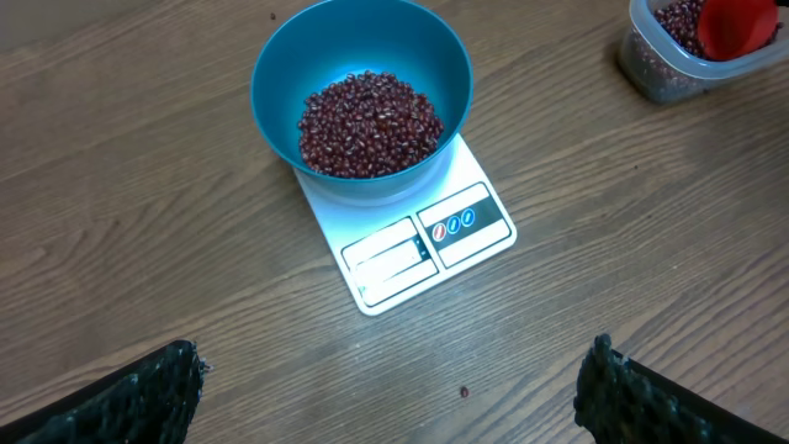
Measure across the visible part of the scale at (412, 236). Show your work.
Real size ≈ 15.3 cm
Opposite edges: (330, 246), (484, 171)
Apparent size = √((484 − 330)² + (246 − 171)²) = 171 px
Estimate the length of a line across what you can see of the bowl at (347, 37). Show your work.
Real size ≈ 16.2 cm
Opposite edges: (282, 24), (440, 151)
Apparent size = √((440 − 282)² + (151 − 24)²) = 203 px
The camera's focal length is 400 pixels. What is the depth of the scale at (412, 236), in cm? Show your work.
Distance = focal length × real size ÷ apparent size = 400 × 15.3 ÷ 171 = 35.8 cm
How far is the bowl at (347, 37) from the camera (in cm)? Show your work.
Distance = focal length × real size ÷ apparent size = 400 × 16.2 ÷ 203 = 31.9 cm
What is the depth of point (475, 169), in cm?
36.4
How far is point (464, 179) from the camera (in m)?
0.361
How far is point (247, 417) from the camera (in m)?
0.322
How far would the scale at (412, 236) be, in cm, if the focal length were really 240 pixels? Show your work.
Distance = focal length × real size ÷ apparent size = 240 × 15.3 ÷ 171 = 21.5 cm
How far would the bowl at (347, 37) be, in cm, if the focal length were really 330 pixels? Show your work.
Distance = focal length × real size ÷ apparent size = 330 × 16.2 ÷ 203 = 26.3 cm
